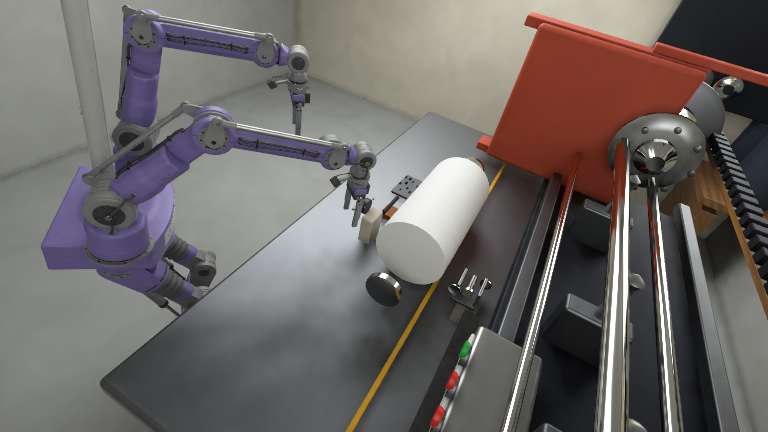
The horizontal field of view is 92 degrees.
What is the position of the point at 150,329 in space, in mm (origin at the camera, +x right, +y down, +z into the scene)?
(-1102, 536, 1768)

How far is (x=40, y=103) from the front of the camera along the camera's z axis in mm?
2314

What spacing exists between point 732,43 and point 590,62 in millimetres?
1816

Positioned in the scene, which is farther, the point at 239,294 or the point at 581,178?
the point at 581,178

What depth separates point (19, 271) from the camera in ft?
6.132

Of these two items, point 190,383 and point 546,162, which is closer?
point 190,383

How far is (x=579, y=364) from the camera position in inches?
41.55

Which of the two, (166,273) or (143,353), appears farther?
(166,273)

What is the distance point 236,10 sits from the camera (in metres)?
3.267

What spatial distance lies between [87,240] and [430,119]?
1.718 metres

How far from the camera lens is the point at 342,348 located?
102.9 cm

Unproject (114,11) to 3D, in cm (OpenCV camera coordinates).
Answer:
(-176.1, -133.6, 244.8)

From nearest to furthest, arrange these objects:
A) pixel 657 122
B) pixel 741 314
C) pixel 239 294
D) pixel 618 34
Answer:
1. pixel 239 294
2. pixel 657 122
3. pixel 741 314
4. pixel 618 34

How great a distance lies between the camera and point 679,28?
2.516 metres

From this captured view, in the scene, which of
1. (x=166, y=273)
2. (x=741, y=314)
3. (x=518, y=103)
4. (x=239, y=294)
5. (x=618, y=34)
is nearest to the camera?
(x=239, y=294)

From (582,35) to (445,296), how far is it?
1.140 metres

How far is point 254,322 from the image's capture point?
1041 millimetres

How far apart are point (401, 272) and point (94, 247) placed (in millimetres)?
874

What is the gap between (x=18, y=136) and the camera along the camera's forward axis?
90.16 inches

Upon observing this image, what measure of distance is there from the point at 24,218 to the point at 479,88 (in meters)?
3.405

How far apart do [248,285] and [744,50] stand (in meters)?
3.289

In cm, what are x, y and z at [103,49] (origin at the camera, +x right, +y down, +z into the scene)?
(-186.4, -110.6, 248.9)

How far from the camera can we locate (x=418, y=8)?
3330mm
